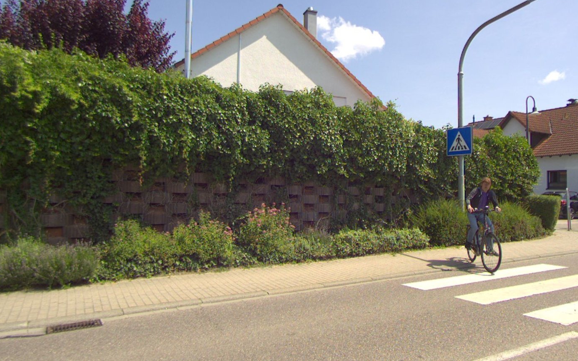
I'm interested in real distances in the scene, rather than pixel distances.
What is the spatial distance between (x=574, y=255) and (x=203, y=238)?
7.85 metres

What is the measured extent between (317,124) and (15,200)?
596 cm

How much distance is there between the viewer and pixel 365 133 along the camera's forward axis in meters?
10.2

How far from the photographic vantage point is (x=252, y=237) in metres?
8.28

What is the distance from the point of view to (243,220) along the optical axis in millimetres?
9006

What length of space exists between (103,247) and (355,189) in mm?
6098

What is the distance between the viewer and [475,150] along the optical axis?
12.5m

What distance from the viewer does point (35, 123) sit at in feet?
22.1

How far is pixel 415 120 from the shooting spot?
1163 cm

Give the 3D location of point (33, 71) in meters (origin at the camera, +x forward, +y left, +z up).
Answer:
(6.67, 4.10, 1.69)

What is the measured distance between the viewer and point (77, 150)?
23.6ft

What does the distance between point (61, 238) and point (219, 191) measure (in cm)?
310

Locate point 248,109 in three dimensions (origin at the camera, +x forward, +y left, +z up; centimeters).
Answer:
(890, 86, 146)

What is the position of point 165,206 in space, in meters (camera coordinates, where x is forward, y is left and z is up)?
(8.35, 2.47, -0.50)

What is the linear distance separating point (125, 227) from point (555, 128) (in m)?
34.0

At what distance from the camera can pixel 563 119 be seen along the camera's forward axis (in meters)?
31.9

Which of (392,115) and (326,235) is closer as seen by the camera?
(326,235)

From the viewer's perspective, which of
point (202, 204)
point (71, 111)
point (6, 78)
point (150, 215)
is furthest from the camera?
point (202, 204)

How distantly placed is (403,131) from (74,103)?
25.2ft

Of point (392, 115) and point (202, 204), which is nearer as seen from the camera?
point (202, 204)

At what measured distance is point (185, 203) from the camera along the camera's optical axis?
8500 millimetres

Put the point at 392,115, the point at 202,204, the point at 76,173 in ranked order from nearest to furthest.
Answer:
the point at 76,173 < the point at 202,204 < the point at 392,115

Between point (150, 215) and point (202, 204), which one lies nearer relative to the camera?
point (150, 215)
